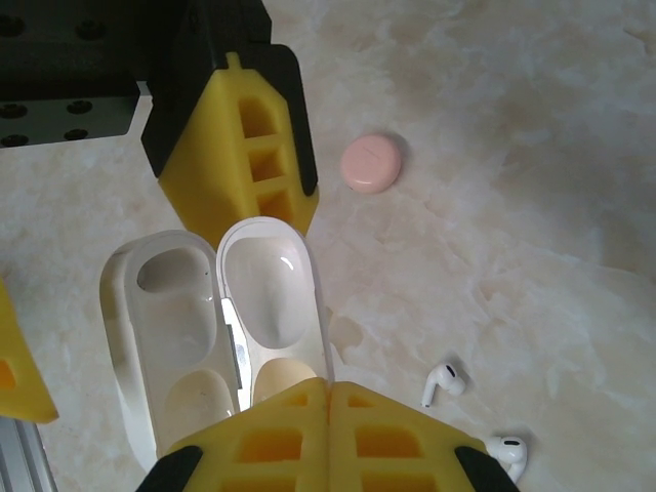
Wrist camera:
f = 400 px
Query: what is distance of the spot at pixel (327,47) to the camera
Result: 391 mm
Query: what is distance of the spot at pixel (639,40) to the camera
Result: 294 mm
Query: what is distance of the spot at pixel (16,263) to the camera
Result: 446 mm
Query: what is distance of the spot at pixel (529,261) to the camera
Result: 274 mm
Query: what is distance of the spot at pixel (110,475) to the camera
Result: 329 mm
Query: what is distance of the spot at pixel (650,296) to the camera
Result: 245 mm
